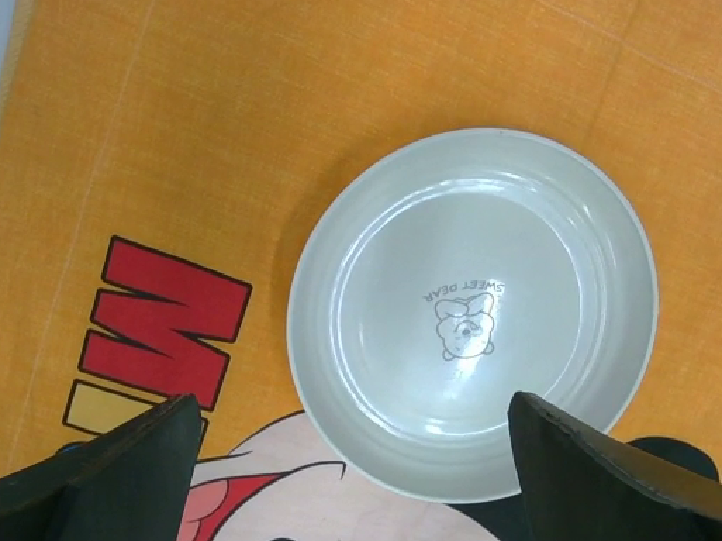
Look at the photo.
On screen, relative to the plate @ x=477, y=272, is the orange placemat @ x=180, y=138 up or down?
Up.
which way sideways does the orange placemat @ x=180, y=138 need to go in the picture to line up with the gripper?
Right.
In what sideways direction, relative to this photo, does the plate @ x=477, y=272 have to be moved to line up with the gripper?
Left.
